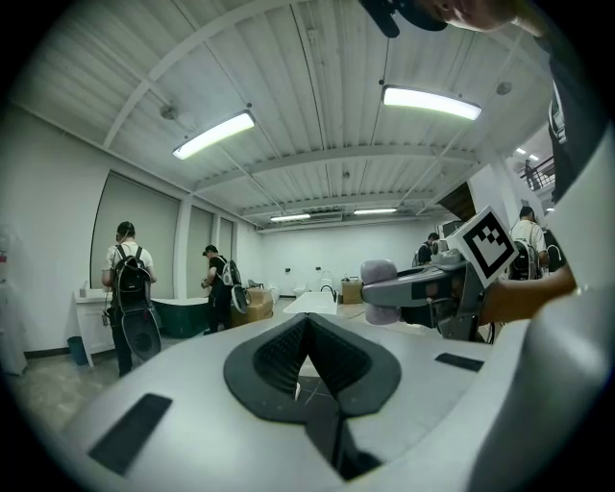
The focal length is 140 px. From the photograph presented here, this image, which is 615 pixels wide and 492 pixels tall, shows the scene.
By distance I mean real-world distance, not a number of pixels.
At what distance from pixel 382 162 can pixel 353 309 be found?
11.156 feet

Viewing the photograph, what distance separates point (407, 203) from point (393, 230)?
3.474ft

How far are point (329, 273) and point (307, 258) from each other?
2.925 ft

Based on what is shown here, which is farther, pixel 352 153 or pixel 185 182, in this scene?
pixel 185 182

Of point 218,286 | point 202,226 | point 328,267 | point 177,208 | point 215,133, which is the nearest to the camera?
point 215,133

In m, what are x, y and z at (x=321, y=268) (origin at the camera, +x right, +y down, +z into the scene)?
(0.552, 0.855, 4.818)

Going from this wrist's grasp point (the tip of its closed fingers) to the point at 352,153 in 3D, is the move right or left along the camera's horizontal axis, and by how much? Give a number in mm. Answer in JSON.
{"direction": "right", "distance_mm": 686}

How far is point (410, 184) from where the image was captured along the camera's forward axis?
2.819 meters

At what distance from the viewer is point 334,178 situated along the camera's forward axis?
2794mm

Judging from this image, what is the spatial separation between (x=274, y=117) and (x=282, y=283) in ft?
15.464

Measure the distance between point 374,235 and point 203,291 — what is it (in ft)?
16.942

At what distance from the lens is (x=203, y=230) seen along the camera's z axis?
3.096m

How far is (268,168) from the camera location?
2156mm

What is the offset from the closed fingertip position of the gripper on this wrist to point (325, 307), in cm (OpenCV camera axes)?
(29.1, 90.5, 191.3)

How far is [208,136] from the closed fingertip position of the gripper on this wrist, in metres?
1.928

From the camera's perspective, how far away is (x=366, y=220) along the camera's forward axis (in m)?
4.477

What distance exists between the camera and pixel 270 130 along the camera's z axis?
5.197ft

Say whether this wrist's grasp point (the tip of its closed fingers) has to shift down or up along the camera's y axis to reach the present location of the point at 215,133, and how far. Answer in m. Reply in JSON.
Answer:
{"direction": "up", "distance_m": 1.214}

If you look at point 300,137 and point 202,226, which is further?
point 202,226

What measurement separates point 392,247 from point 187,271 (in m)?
5.709

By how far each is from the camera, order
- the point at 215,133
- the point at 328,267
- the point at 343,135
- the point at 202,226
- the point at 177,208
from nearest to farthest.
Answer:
the point at 215,133, the point at 343,135, the point at 177,208, the point at 202,226, the point at 328,267

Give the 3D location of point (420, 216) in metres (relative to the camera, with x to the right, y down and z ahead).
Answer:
(3.835, -0.888, 4.032)

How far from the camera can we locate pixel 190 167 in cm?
201.6

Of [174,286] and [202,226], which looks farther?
[202,226]

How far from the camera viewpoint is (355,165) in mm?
2381

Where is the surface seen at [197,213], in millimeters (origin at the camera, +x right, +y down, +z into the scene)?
(-2540, -699, 2930)

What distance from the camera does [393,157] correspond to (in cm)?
178.4
